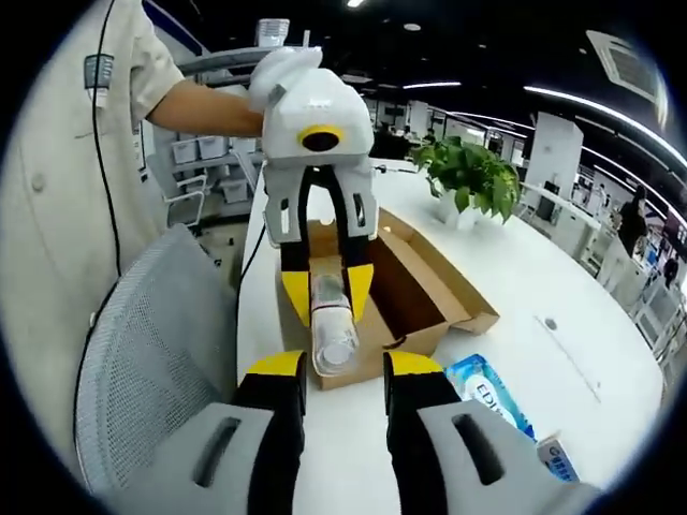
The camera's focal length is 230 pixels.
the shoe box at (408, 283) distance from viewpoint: 315 millimeters
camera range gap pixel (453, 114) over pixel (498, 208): 4401 millimeters
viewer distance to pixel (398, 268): 339 millimeters
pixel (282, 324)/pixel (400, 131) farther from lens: pixel (400, 131)
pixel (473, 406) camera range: 53 millimeters
